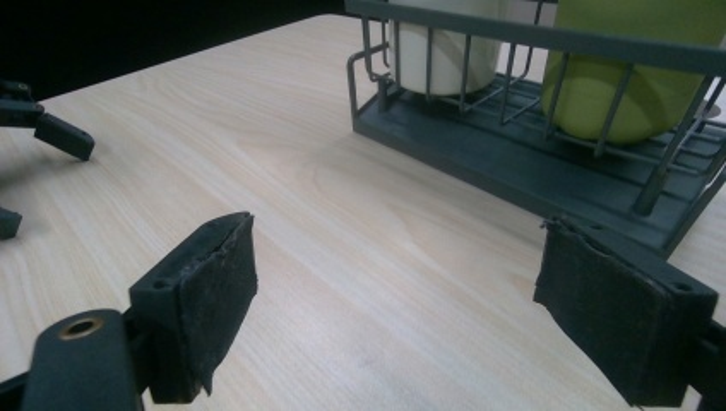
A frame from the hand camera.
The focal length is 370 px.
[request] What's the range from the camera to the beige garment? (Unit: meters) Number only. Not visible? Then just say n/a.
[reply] n/a
[request] Is a white tumbler in the frame?
[reply] Yes.
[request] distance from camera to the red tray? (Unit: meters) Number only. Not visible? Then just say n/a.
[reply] n/a
[request] Can you tell how far the point at column 211, row 88 is from the camera? (Unit: meters) Number only.
[reply] 0.419
[request] Can you tell how far the point at column 312, row 129 is from the camera? (Unit: meters) Number only.
[reply] 0.327
